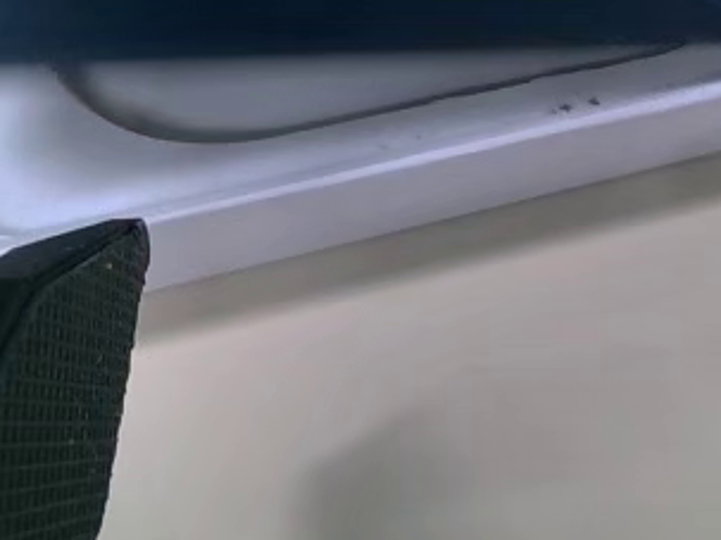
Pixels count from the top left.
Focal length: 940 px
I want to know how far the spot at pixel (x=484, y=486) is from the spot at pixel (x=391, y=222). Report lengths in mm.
46
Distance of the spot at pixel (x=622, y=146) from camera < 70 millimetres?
No.
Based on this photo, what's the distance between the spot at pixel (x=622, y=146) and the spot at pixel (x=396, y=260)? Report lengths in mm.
43
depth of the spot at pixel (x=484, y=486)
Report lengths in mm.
138
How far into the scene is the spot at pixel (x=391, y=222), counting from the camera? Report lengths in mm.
158
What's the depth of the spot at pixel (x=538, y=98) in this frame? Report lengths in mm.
169
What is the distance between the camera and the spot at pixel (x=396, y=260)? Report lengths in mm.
158
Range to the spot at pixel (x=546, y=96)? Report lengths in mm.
170
